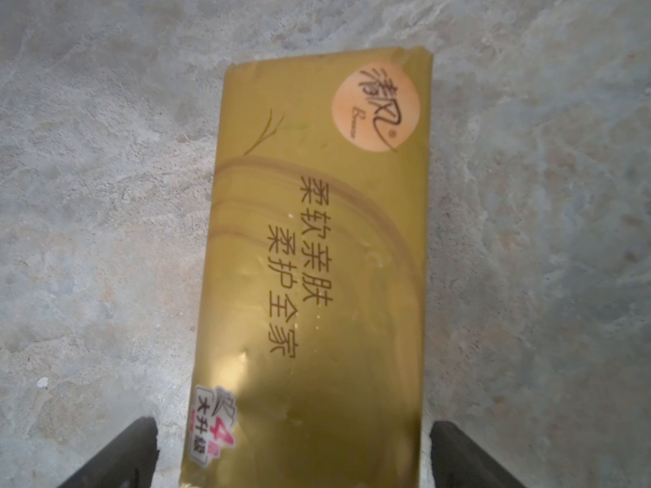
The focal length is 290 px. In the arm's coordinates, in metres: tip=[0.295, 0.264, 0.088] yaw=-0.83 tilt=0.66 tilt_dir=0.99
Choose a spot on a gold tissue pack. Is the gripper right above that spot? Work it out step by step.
Gold tissue pack: pixel (305, 407)
Spot straight below the gripper: (293, 432)
Offset right in the picture ≈ 0.004 m
Offset up in the picture ≈ 0.009 m
Picture right, in the arm's axes = (cos(yaw), sin(yaw)) = (cos(-0.83), sin(-0.83)) = (0.675, -0.738)
Picture up, in the arm's axes = (-sin(yaw), cos(yaw)) = (0.738, 0.675)
Move = offset right × picture right + offset up × picture up = 0.004 × (0.675, -0.738) + 0.009 × (0.738, 0.675) = (0.009, 0.003) m
New position = tip + move = (0.295, 0.264) + (0.009, 0.003) = (0.304, 0.267) m
Distance to move = √(0.009² + 0.003²) = 0.009 m
Lined up (within 0.02 m)? 0.009 < 0.02, so yes
